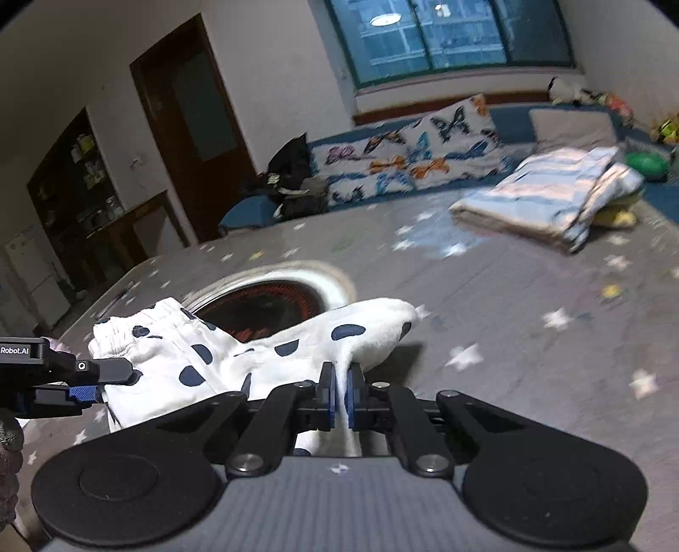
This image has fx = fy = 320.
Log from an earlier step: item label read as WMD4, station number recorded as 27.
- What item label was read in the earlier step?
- WMD4
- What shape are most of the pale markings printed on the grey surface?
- Stars
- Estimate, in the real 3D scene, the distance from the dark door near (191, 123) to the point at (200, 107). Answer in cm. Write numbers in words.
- eighteen centimetres
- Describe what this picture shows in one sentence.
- A black gripper holds a white cloth with dark spots over a patterned grey surface, with a blue sofa, butterfly-print cushions, a door and a window in the background.
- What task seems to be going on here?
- Picking up or folding a spotted cloth
